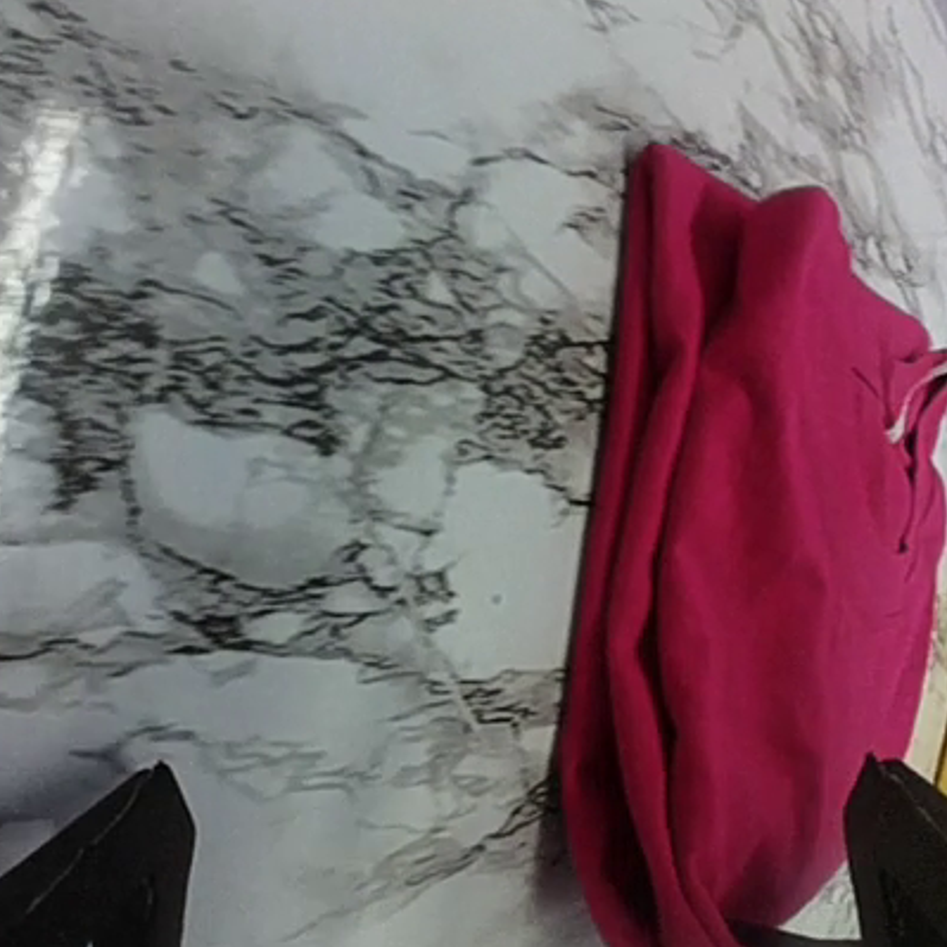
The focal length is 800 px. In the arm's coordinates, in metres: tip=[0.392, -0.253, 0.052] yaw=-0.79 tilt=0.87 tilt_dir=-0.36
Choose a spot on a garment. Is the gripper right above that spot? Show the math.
Garment: at (767, 523)
Spot straight below the gripper: (318, 711)
Gap right in the picture ~ 0.103 m
Gap up in the picture ~ 0.016 m
Picture right, in the arm's axes = (cos(yaw), sin(yaw)) = (cos(-0.79), sin(-0.79)) = (0.704, -0.710)
Picture up, in the arm's axes = (-sin(yaw), cos(yaw)) = (0.710, 0.704)
Move = gap right * picture right + gap up * picture up = 0.103 * (0.704, -0.710) + 0.016 * (0.710, 0.704) = (0.084, -0.062) m
New position = tip + move = (0.392, -0.253) + (0.084, -0.062) = (0.476, -0.315) m
Length of the move = sqrt(0.084**2 + (-0.062)**2) = 0.104 m
Lined up (within 0.02 m)? 0.104 >= 0.02, so no
